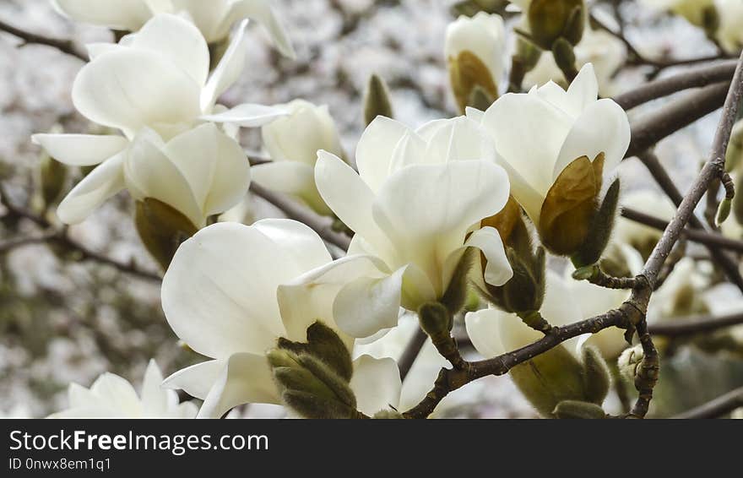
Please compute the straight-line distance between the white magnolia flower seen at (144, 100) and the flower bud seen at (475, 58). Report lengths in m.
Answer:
It's about 0.250 m.
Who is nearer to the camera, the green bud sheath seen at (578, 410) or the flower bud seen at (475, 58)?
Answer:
The green bud sheath is in front.
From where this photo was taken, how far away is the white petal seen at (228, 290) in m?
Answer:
0.537 m or so.
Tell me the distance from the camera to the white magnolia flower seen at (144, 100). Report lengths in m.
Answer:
Approximately 0.638 m.
